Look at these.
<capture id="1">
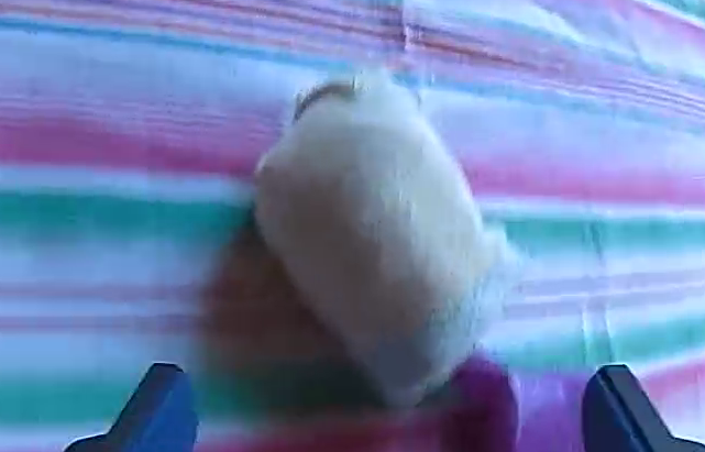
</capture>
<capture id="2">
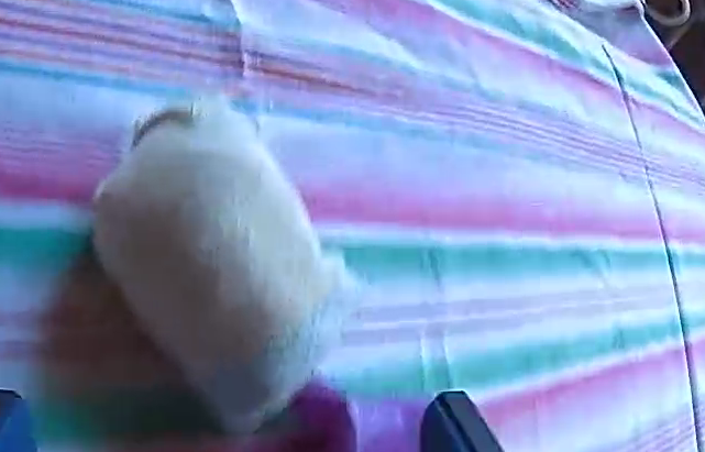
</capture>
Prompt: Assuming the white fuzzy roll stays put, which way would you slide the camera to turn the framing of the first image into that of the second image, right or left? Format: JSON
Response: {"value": "right"}

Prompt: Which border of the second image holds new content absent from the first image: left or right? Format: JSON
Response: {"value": "right"}

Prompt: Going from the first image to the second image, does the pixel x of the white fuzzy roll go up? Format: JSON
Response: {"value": "no"}

